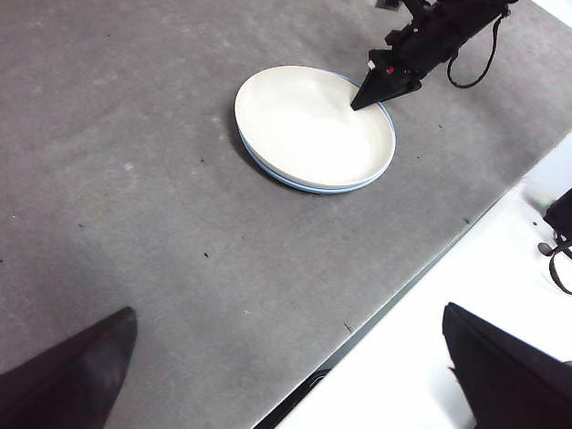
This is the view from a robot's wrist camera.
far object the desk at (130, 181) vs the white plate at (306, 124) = The white plate
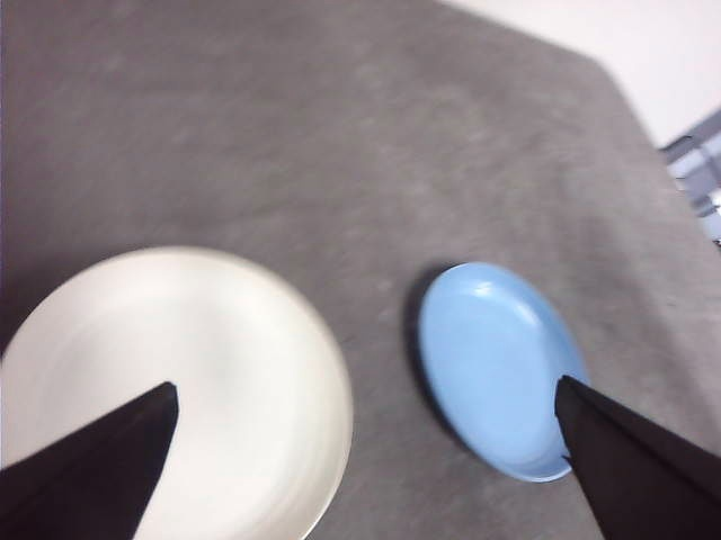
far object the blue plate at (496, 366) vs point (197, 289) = The blue plate at (496, 366)
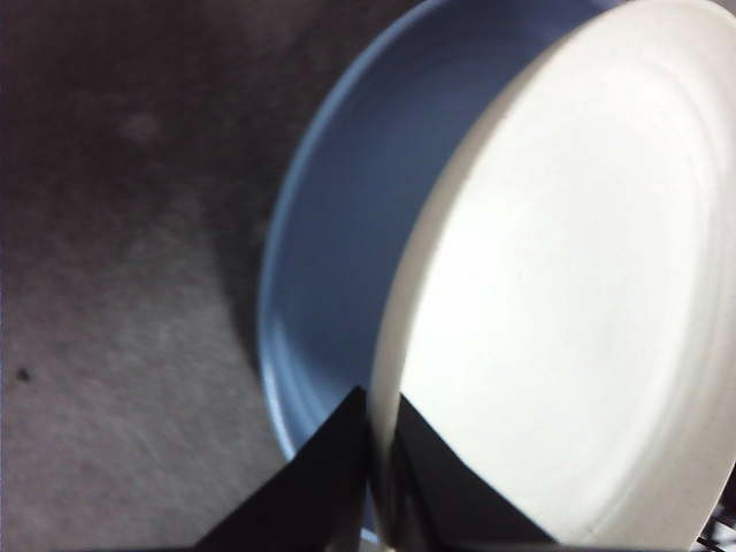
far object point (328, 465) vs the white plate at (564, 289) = The white plate at (564, 289)
